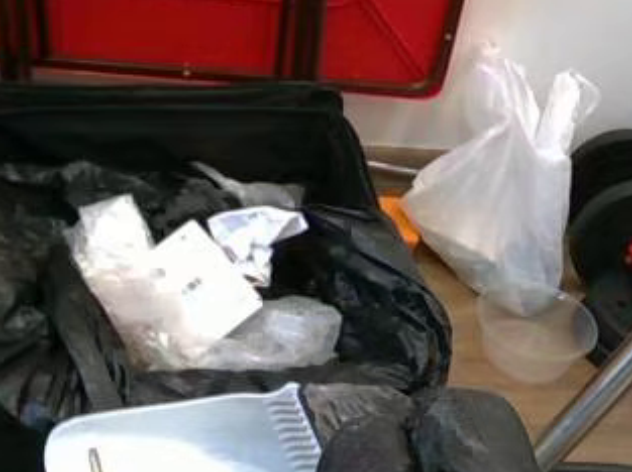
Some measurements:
Now determine: the spot at column 378, row 454 or the trash bag at column 118, row 283, which is farther from the camera? Reply in plain English. Answer: The trash bag at column 118, row 283, I'd say.
Now determine: the spot at column 485, row 134 or the spot at column 342, row 144, which is farther from the camera? Reply in plain English. Answer: The spot at column 485, row 134, I'd say.
Now determine: the spot at column 231, row 89 or the spot at column 320, row 376, which is farther from the camera? Reply in plain English. Answer: The spot at column 231, row 89, I'd say.
